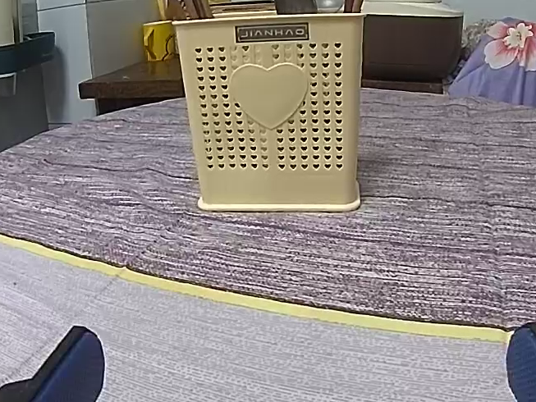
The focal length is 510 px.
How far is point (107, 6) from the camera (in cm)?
113.3
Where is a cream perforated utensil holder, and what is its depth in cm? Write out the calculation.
Pixel: (269, 86)
Opposite edges: (188, 112), (358, 112)
Size in the image = 358 − 188 = 170 px
Real size ≈ 12.9 cm
Distance from the camera = focal length × real size / size in the image = 510 × 12.9 / 170 = 38.7 cm
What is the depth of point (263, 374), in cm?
23.3
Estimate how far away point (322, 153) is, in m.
0.385
